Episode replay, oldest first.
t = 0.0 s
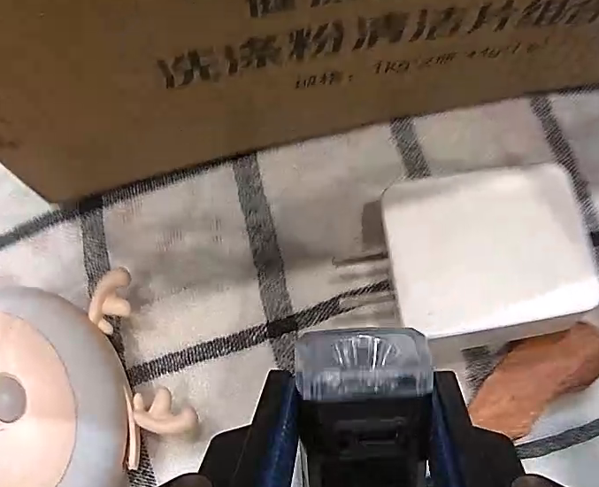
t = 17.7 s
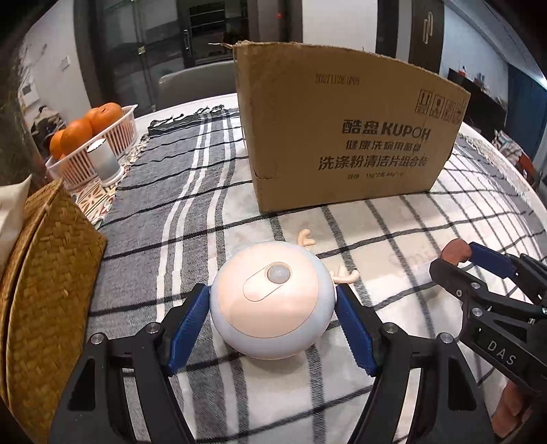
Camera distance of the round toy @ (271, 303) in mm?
94 mm or so.
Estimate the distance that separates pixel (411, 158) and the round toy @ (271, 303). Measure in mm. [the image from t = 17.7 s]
approx 196 mm
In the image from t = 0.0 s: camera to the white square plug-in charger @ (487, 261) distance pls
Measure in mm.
It's roughly 131 mm from the lens.
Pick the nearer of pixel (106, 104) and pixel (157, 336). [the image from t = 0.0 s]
It's pixel (106, 104).
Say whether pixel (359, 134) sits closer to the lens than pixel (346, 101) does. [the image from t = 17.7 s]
no
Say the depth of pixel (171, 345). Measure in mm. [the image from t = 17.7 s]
About 65 mm from the camera.
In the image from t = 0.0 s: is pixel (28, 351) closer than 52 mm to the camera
no
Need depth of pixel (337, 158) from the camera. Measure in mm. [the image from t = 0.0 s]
Roughly 171 mm.
